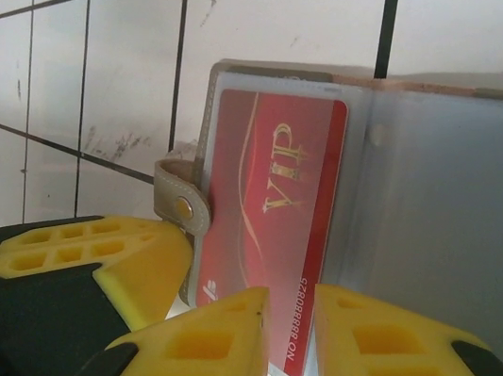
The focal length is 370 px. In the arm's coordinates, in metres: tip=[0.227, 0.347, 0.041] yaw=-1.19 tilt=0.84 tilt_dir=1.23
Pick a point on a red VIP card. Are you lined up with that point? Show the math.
Red VIP card: pixel (277, 144)
Going straight down, the gripper lands at: (333, 288)
Gap right in the image ~ -0.017 m
Gap up in the image ~ 0.043 m
Image right, in the arm's axes = (cos(yaw), sin(yaw)) = (cos(-1.19), sin(-1.19)) = (0.372, -0.928)
Image up, in the arm's axes = (-sin(yaw), cos(yaw)) = (0.928, 0.372)
Move = gap right * image right + gap up * image up = -0.017 * (0.372, -0.928) + 0.043 * (0.928, 0.372) = (0.034, 0.032) m
New position = tip + move = (0.227, 0.347) + (0.034, 0.032) = (0.261, 0.379) m
Distance to move = sqrt(0.034**2 + 0.032**2) = 0.047 m
Lined up (within 0.02 m)? 0.047 >= 0.02, so no
